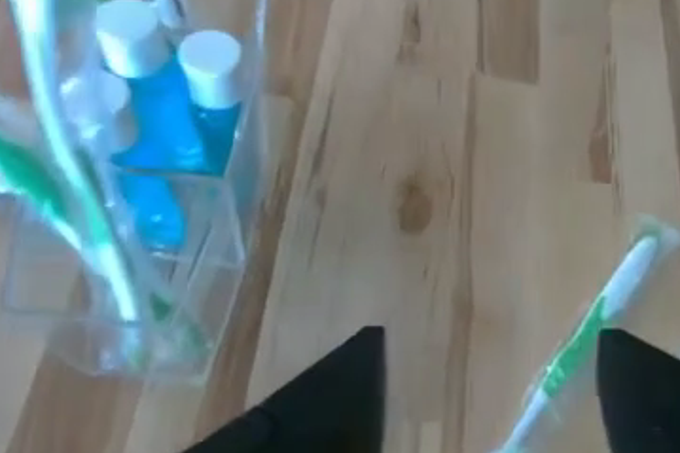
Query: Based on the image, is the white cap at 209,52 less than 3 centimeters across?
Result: Yes.
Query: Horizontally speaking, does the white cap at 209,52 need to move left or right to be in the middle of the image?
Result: right
